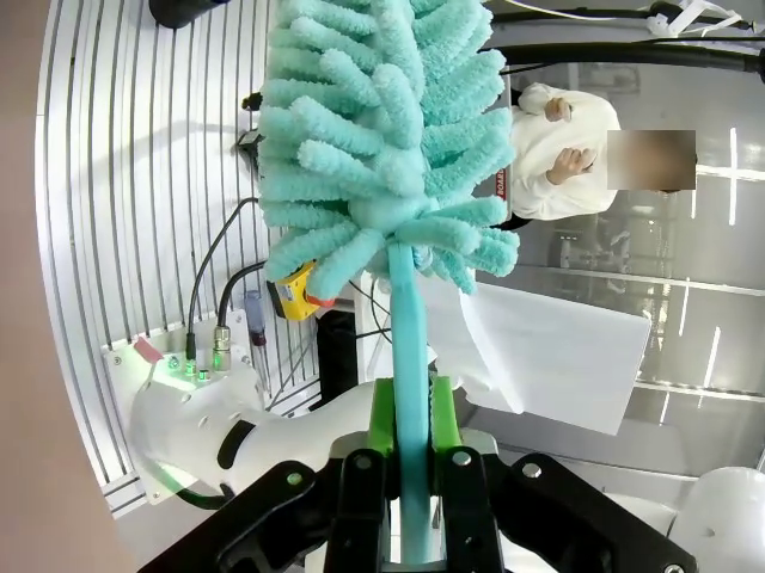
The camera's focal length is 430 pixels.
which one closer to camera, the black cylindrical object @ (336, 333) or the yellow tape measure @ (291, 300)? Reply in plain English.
Looking at the black cylindrical object @ (336, 333) and the yellow tape measure @ (291, 300), the camera sits closer to the yellow tape measure.
